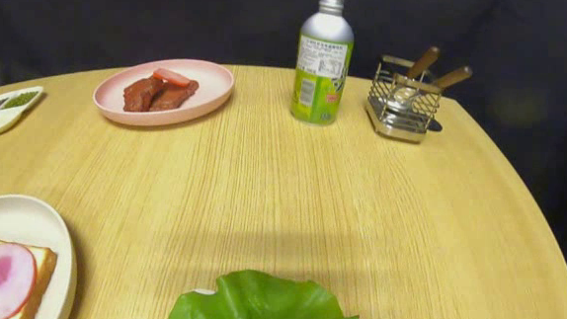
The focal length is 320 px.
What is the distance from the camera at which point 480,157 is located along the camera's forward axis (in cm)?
42.6

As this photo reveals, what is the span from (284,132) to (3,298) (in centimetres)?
35.3

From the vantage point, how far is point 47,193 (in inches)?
11.36

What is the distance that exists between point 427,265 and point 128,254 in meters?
0.265

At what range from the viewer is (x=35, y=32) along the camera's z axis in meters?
0.581

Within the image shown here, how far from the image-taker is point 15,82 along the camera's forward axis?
26.69 inches

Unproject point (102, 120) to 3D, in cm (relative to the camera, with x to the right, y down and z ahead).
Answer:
(-24.8, -7.6, 40.7)

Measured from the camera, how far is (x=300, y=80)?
1.273 ft

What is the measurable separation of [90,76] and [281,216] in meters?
0.530

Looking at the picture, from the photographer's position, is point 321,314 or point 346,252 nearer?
point 321,314

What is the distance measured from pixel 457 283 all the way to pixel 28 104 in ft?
2.192

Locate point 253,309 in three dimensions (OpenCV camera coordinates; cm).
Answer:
(-1.5, 9.8, 16.6)

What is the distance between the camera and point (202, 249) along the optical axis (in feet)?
0.823

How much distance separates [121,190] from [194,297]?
18.5cm

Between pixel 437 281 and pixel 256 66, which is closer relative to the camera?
pixel 437 281

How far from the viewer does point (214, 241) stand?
10.21 inches

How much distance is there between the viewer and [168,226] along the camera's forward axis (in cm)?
26.7

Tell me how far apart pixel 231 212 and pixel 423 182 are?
0.221 metres

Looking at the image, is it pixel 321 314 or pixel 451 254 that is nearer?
pixel 321 314

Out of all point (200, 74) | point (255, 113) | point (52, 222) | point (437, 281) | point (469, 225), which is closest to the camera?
point (52, 222)

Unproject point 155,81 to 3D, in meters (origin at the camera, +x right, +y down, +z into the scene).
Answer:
(-0.173, -0.137, 0.430)

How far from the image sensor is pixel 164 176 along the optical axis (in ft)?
1.052

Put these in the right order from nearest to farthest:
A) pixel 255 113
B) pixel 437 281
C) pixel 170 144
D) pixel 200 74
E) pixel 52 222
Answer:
pixel 52 222
pixel 437 281
pixel 170 144
pixel 255 113
pixel 200 74
